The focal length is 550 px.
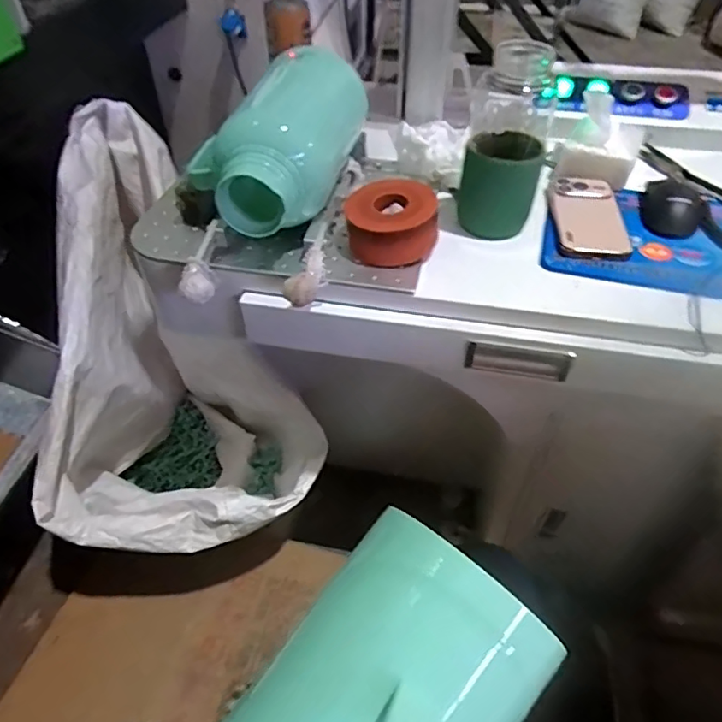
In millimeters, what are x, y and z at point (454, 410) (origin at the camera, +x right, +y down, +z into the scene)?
(196, 103, 1160)

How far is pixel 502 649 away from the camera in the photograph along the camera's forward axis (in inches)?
12.49

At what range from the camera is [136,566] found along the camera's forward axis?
3.072 ft

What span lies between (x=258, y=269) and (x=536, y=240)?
317mm

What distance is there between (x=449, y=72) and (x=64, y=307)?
68.7 cm

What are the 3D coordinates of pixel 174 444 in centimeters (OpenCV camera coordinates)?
(-38.9, 17.4, 115.9)

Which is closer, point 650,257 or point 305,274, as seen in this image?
point 305,274

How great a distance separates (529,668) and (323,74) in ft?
2.09

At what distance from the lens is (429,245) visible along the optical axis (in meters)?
0.61

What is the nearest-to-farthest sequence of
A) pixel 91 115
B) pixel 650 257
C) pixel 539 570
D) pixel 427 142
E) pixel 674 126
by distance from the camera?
pixel 650 257 < pixel 427 142 < pixel 674 126 < pixel 539 570 < pixel 91 115

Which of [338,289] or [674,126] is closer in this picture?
[338,289]

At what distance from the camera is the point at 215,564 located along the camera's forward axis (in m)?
1.01

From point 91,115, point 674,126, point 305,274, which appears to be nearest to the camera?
point 305,274

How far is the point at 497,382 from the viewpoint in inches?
25.22

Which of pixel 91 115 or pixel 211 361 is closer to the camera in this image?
pixel 211 361

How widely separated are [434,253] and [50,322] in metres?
0.92

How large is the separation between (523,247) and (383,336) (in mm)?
190

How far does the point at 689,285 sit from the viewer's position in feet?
1.90

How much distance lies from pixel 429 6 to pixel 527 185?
1.097 ft

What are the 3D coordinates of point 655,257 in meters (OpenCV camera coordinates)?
(0.325, -0.115, 0.611)

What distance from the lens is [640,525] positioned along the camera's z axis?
2.589 ft

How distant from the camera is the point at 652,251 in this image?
0.62 m

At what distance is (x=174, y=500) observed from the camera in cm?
81.2
